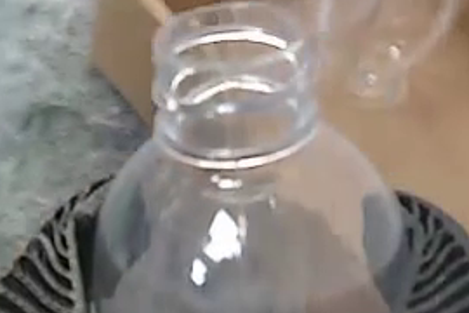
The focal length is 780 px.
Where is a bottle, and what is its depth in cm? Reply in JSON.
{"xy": [251, 235], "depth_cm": 10.2}
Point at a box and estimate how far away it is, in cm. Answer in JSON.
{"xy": [436, 145], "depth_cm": 35.1}
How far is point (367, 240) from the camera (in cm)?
10.8
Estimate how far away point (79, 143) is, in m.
0.305
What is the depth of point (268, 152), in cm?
10.4
